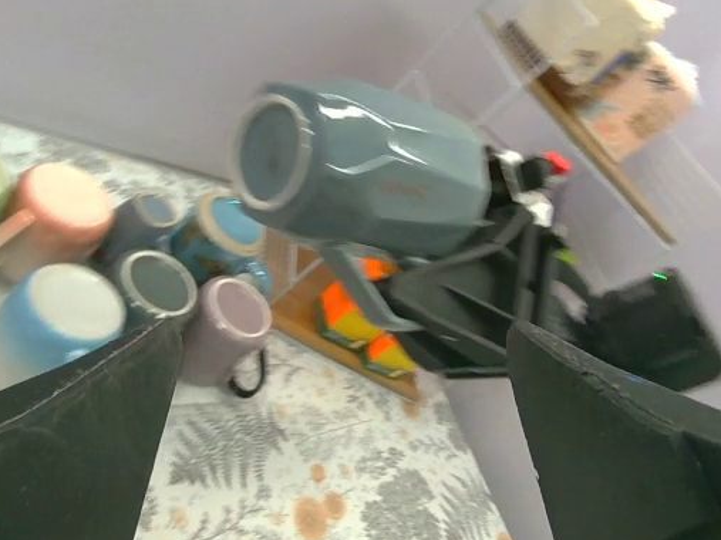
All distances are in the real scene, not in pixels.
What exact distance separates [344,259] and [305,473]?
42.6cm

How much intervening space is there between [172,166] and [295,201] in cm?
59.9

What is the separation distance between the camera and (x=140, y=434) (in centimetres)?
12.2

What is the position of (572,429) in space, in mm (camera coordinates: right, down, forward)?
(41, 31, 109)

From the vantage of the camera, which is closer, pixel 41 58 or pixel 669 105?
pixel 41 58

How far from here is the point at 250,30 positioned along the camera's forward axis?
2.114 ft

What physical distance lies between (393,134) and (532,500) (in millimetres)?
773

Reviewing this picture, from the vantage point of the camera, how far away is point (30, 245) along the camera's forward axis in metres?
0.47

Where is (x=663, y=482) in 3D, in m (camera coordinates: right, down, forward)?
(0.042, 0.030, 0.078)

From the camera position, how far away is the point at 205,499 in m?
0.51

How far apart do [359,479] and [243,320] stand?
25.8 cm

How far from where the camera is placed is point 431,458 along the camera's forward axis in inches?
31.26

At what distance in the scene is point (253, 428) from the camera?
0.60m

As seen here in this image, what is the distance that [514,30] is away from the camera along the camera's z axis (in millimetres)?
581

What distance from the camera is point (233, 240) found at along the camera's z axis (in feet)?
1.86

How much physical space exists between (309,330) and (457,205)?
49.9 cm

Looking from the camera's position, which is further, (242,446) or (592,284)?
(592,284)

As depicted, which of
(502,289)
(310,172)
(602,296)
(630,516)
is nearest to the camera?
(630,516)

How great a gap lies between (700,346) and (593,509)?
0.26 m

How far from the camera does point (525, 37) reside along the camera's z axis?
572 mm

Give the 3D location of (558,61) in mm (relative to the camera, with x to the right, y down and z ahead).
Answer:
(199, -210, 563)

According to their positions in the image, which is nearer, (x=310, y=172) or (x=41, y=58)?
(x=310, y=172)

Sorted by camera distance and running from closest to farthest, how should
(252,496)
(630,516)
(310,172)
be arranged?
(630,516), (310,172), (252,496)
